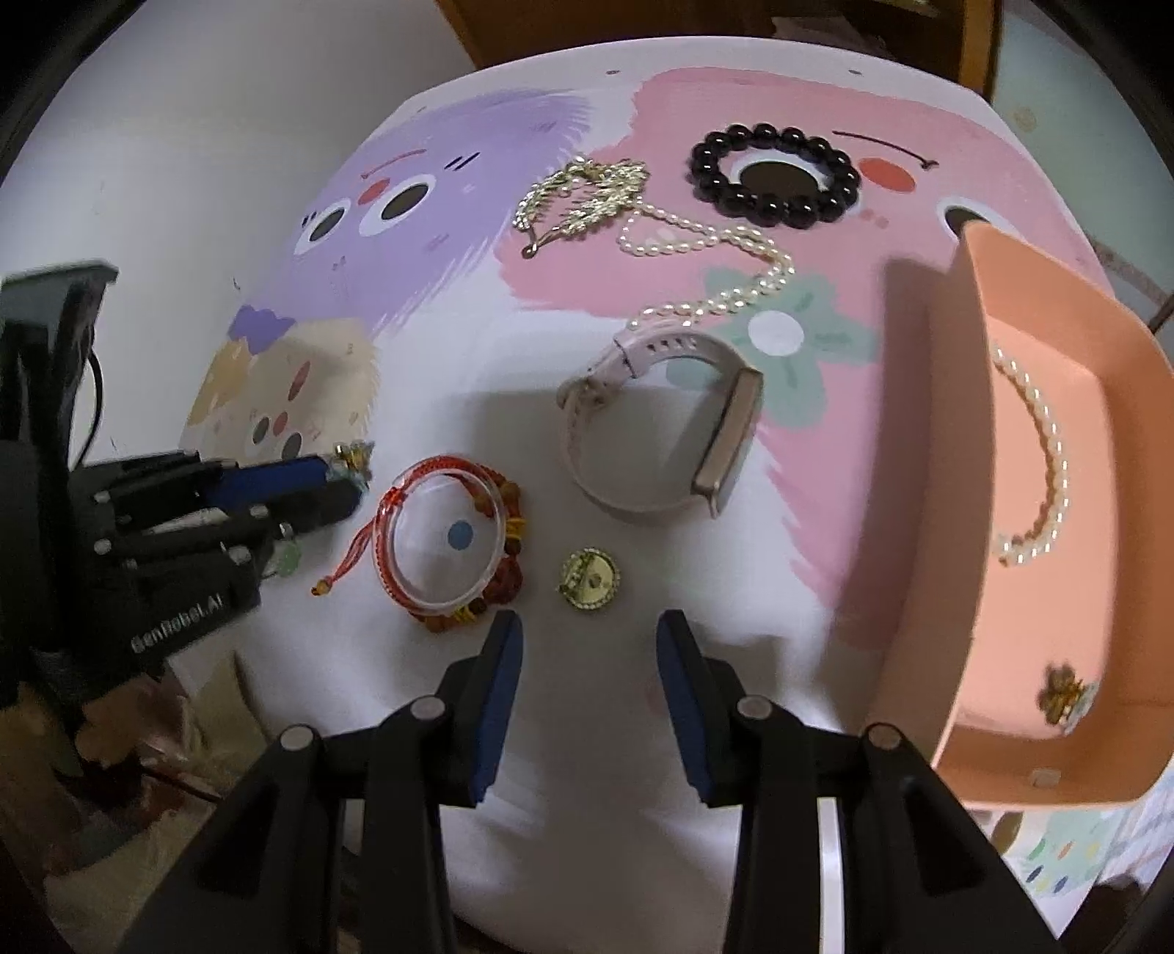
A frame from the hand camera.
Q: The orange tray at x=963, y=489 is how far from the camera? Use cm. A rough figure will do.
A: 8 centimeters
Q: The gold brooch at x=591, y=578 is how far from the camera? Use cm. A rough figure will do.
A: 13 centimeters
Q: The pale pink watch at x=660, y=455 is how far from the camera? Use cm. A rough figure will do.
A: 14 centimeters
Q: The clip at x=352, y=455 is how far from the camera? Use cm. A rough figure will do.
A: 18 centimeters
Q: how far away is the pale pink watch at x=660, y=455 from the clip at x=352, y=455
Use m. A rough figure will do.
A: 0.13 meters
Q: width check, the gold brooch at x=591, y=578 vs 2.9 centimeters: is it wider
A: no
